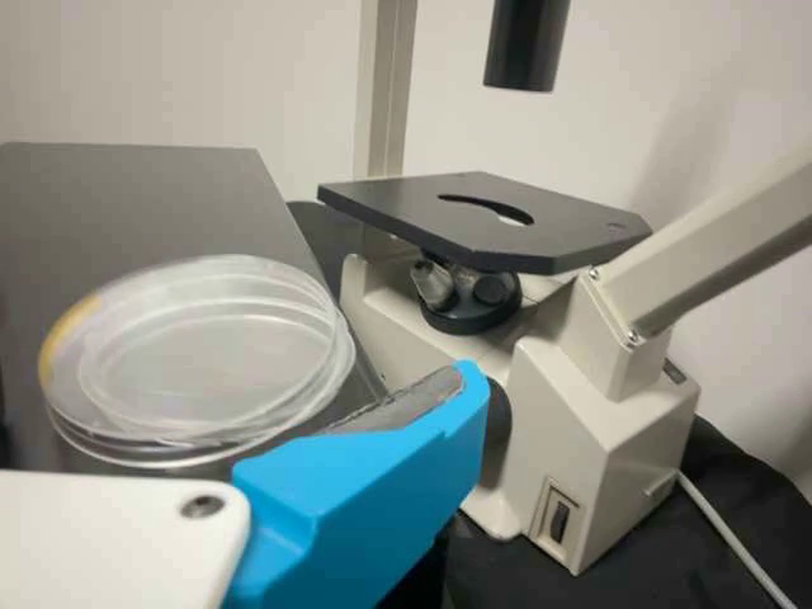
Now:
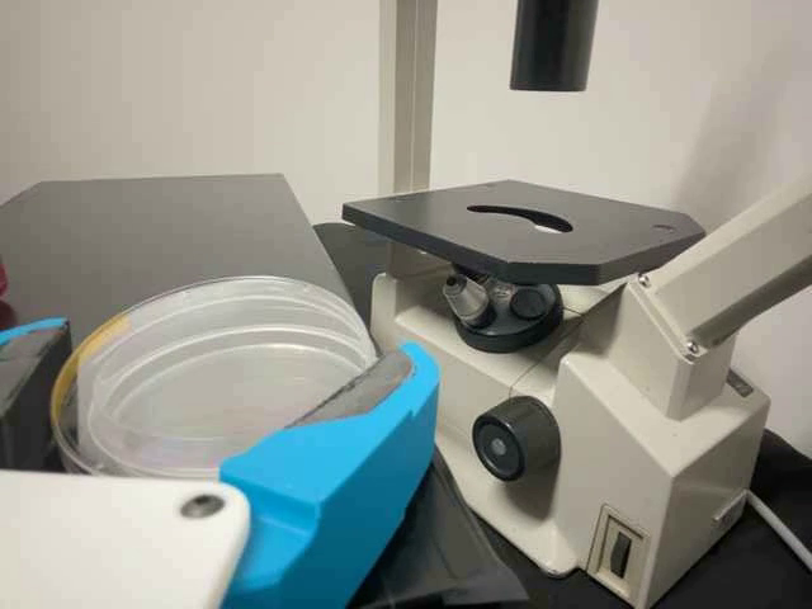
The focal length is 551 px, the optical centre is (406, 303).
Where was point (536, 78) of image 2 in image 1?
[507, 77]
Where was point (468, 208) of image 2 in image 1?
[438, 196]
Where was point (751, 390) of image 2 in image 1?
[684, 378]
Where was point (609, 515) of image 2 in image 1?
[551, 486]
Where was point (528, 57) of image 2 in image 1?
[501, 58]
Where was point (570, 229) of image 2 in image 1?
[531, 222]
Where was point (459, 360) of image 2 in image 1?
[423, 341]
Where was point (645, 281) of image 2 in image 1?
[594, 274]
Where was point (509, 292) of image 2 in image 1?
[472, 278]
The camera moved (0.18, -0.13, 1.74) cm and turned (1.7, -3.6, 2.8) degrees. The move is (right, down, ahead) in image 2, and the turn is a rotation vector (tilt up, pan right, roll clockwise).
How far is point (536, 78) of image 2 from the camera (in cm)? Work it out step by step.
Same point in image 1: (507, 77)
Lens distortion: small
With the camera's turn undone = (507, 77) rotated by (-1.7, 3.6, -2.8) degrees = (531, 88)
Shift in y = 88 - 78 = 10 px
Pixels from centre = 88 - 303 = -215 px
Depth = (focal length * move down - pixels from centre * move ahead) / shift = (551 * (-0.13) - (-215) * 1.74) / 10 = (-71.63 - (-374.1)) / 10 = 302.47 / 10 = 30.2 cm
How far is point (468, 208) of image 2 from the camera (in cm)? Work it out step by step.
Same point in image 1: (438, 196)
Lens distortion: small
With the camera's turn undone = (438, 196) rotated by (-1.7, 3.6, -2.8) degrees = (468, 210)
Shift in y = 210 - 208 = 2 px, too small to triangulate
Depth by eye ≈ 37.2 cm
